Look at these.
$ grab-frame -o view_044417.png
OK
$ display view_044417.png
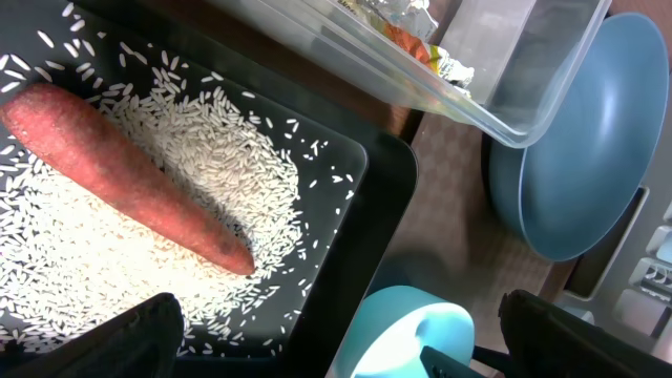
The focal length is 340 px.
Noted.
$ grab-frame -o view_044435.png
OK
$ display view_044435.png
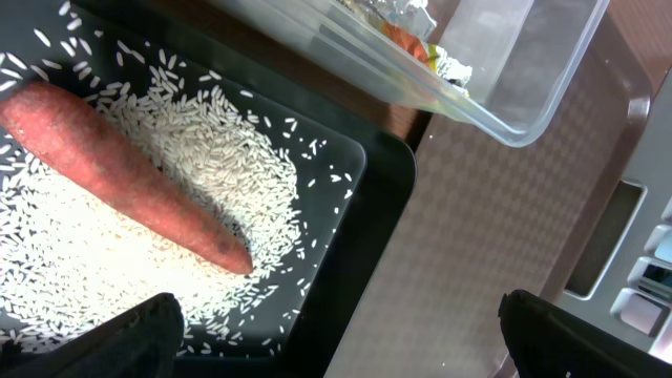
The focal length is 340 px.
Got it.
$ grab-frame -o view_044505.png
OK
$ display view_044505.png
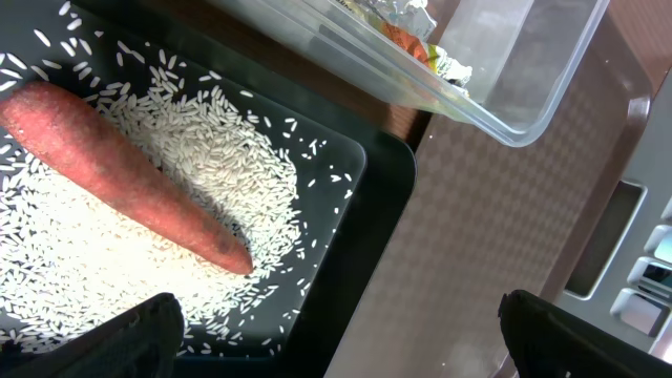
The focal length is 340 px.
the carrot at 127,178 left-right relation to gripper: Left
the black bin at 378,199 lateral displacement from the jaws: Right: 2.6 cm
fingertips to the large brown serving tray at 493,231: 27.1 cm
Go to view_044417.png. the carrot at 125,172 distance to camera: 14.2 cm
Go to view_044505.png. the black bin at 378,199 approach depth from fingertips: 12.6 cm
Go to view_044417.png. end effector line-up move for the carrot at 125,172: Left: 8.9 cm / up: 1.6 cm
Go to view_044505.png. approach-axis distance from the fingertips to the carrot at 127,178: 5.9 cm
